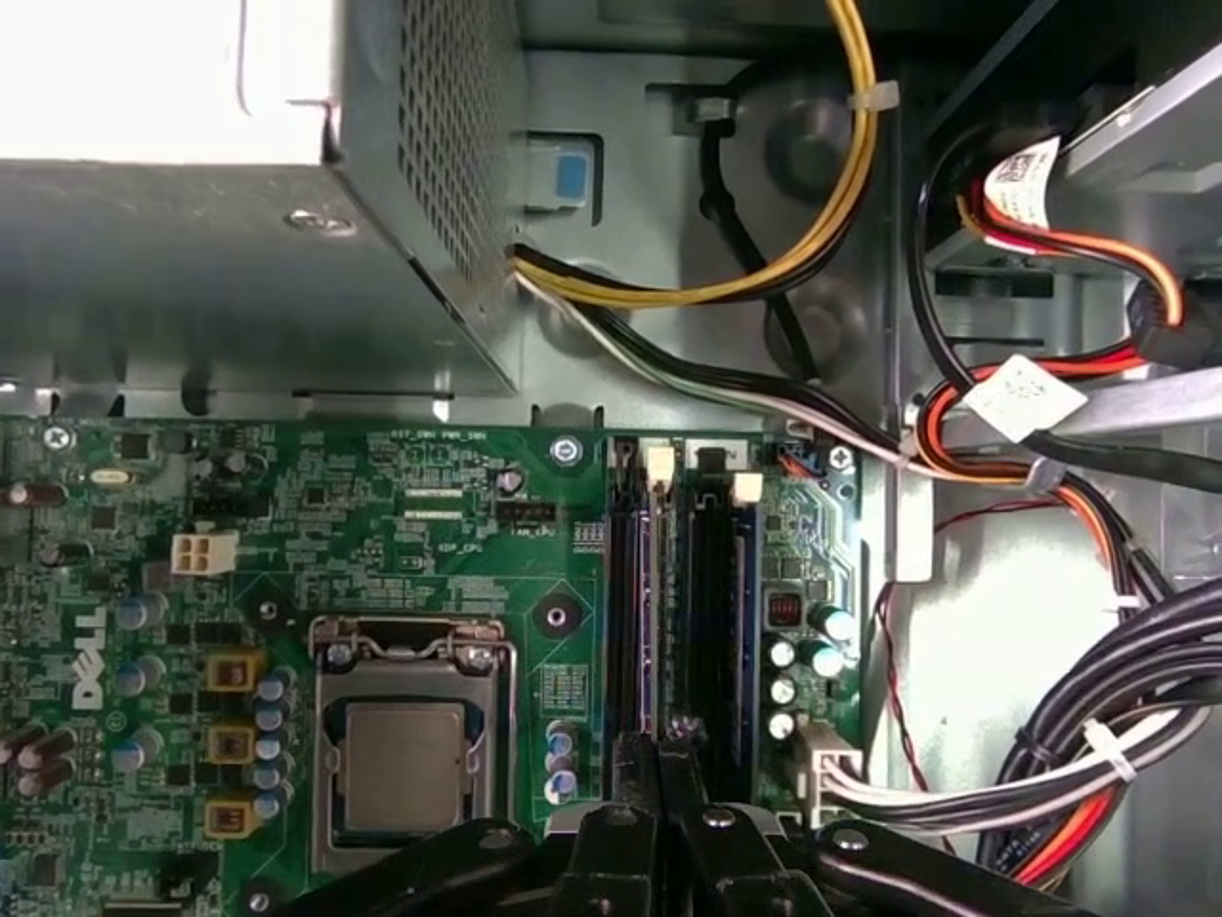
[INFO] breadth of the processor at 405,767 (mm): 31
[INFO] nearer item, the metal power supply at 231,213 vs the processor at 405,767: metal power supply
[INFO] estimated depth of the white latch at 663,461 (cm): 18
